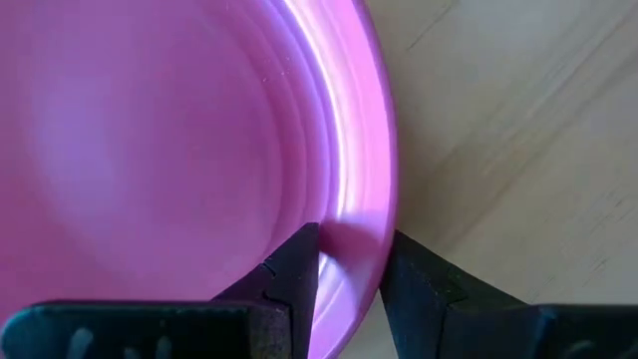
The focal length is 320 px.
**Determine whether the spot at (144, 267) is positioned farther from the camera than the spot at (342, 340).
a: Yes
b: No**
a

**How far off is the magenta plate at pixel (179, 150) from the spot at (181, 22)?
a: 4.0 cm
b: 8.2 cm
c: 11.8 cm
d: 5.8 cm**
a

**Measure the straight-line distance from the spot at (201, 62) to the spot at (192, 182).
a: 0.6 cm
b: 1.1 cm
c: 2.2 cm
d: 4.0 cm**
d

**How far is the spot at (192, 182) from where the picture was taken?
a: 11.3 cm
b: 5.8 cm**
a

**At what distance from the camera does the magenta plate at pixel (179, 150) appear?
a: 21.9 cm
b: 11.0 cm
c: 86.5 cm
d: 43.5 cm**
b

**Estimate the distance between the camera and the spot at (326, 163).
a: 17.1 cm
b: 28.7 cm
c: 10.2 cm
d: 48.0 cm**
c

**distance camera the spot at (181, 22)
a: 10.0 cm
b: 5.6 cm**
a

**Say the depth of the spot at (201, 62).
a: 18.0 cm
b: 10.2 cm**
b

